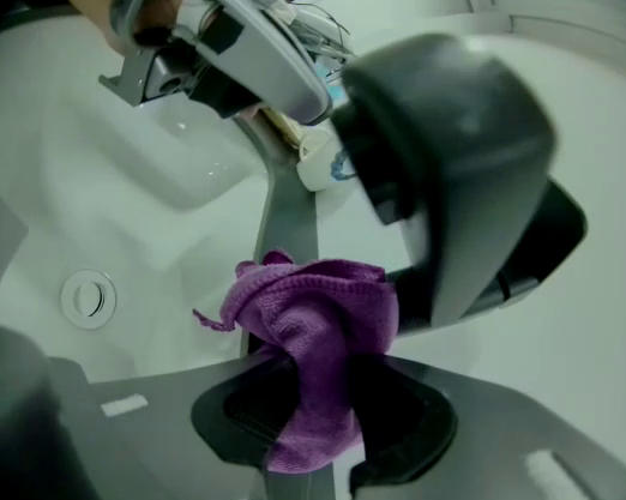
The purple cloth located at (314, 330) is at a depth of 0.08 metres.
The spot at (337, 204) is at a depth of 0.29 metres.
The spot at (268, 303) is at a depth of 0.08 metres.
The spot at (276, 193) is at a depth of 0.22 metres.
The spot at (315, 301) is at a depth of 0.08 metres.
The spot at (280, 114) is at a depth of 0.26 metres.
